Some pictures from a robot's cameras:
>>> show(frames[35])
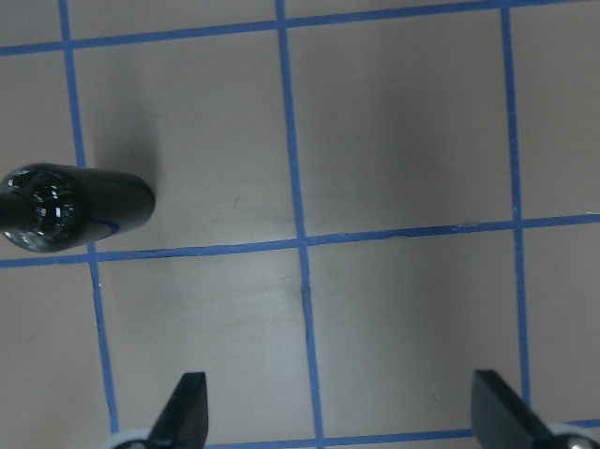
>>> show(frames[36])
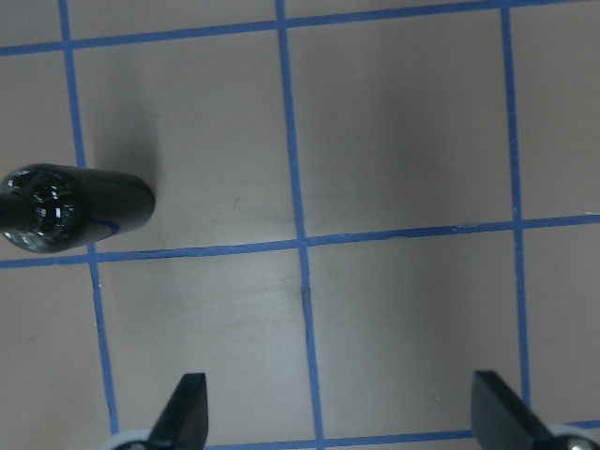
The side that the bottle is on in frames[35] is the left.
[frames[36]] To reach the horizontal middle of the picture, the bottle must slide right.
